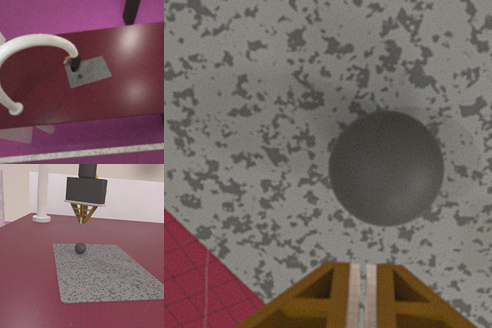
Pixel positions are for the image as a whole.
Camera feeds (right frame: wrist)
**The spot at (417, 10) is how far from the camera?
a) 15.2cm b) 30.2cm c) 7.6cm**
a) 15.2cm

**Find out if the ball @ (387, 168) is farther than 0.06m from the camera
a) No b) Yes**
b) Yes

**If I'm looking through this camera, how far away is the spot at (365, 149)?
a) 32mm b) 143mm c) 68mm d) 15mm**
b) 143mm

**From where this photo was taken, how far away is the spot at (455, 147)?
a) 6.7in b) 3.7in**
a) 6.7in

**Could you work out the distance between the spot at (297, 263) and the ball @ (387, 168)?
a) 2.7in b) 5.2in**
a) 2.7in

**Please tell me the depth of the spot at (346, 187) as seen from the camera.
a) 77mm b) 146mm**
b) 146mm

